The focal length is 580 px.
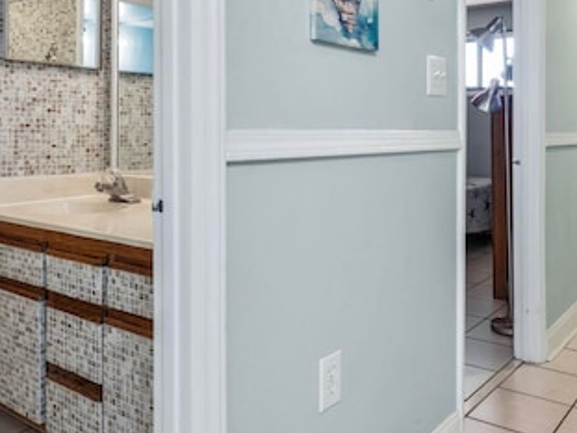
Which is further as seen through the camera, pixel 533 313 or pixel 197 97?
pixel 533 313

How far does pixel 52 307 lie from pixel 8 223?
0.39m

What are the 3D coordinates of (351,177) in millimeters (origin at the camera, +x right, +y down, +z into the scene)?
(160, -99, 1433)

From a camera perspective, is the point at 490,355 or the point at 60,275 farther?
the point at 490,355

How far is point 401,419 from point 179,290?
888 millimetres

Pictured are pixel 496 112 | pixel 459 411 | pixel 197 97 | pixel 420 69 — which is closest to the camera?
pixel 197 97

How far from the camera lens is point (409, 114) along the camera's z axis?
1616 mm

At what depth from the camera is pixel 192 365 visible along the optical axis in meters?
1.13

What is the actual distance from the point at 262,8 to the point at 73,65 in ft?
5.87

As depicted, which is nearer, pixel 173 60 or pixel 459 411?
pixel 173 60

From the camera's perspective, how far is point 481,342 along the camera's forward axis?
293 centimetres

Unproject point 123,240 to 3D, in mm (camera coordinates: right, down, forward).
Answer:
(-429, 55, 1643)

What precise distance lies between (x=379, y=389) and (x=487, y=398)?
37.7 inches

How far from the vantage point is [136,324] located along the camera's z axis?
5.42ft

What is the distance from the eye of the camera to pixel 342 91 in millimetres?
1380

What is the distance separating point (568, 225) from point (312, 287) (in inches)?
83.3

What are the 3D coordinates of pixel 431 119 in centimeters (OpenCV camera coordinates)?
(44, -30, 172)

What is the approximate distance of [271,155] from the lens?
1.21 m

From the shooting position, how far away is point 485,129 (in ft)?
19.9

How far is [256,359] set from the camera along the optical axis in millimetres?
1255

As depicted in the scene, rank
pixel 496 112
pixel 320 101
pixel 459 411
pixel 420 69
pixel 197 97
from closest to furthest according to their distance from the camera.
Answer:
pixel 197 97
pixel 320 101
pixel 420 69
pixel 459 411
pixel 496 112

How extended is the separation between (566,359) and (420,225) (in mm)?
1456

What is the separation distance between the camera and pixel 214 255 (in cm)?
112
